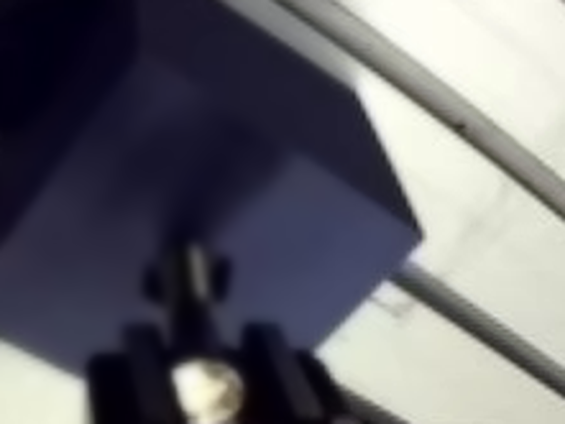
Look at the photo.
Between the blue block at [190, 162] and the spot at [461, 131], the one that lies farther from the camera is the spot at [461, 131].
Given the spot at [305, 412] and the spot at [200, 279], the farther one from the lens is the spot at [200, 279].
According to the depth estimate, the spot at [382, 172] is 22.6 centimeters from the camera.
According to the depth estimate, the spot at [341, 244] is 20.8 centimeters from the camera.
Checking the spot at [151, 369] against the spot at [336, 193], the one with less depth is the spot at [151, 369].
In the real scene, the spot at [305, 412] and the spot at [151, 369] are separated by 2.7 centimeters, point to point.
